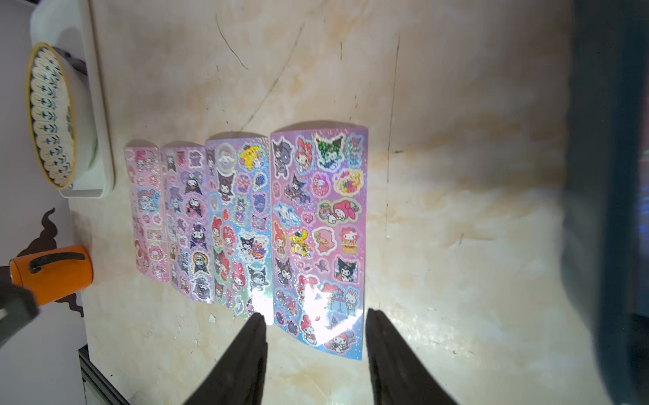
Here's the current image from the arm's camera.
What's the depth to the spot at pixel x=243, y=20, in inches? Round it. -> 8 inches
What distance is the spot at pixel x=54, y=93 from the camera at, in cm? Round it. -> 39 centimeters
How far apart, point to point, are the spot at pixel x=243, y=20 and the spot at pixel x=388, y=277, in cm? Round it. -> 23 centimeters
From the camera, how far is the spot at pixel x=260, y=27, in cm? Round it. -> 19 centimeters
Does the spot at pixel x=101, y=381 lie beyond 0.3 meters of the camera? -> Yep
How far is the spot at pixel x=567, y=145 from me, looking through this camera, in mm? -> 111 millimeters
